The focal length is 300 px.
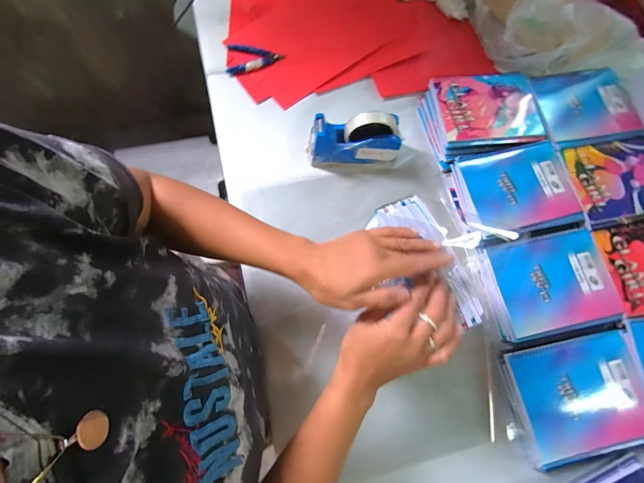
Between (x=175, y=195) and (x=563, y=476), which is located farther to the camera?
(x=563, y=476)

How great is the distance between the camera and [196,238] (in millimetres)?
325

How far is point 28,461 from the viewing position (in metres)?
0.126

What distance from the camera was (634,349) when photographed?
0.476 metres

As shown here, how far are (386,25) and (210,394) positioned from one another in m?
0.766

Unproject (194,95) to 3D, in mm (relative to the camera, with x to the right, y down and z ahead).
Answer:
(-474, -541, 1106)

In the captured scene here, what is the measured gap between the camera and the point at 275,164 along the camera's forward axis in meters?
0.572

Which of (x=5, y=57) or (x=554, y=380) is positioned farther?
(x=5, y=57)

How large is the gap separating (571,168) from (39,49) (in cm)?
135.1

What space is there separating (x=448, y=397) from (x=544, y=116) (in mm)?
559

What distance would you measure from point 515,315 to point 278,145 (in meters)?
0.515

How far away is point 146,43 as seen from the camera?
0.884 meters

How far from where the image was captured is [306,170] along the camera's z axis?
56.7cm

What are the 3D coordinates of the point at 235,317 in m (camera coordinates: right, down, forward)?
(-0.095, 0.084, 0.328)

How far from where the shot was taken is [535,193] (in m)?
0.541

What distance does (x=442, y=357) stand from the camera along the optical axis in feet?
0.938

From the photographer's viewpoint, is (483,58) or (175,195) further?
(483,58)

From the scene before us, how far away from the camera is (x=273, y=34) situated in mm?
629

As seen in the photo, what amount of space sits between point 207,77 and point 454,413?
0.757 m

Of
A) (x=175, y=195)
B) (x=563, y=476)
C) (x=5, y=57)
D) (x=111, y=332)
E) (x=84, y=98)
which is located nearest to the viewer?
(x=111, y=332)

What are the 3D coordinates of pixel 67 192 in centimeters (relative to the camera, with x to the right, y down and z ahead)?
(-18.4, -3.5, 21.6)

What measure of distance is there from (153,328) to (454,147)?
0.564 m

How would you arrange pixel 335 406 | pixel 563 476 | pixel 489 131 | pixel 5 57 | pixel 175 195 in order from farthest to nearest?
pixel 5 57 → pixel 489 131 → pixel 563 476 → pixel 175 195 → pixel 335 406
